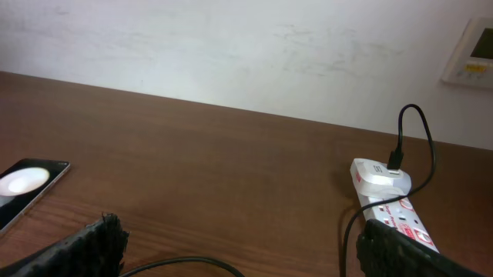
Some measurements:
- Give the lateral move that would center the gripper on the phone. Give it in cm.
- Left 29.3 cm.
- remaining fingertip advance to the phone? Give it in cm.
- 21.3 cm.
